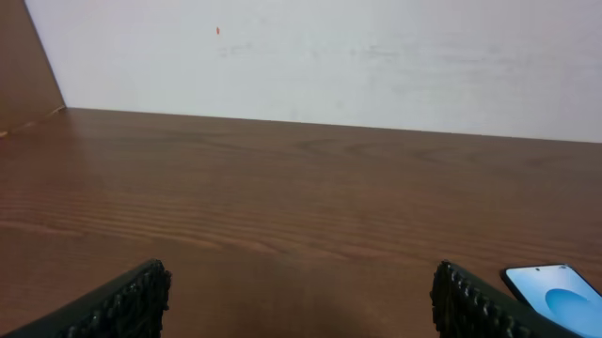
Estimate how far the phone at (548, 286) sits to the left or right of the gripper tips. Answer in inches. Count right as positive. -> +9.1
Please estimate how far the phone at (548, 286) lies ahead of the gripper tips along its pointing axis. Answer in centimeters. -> 13.7
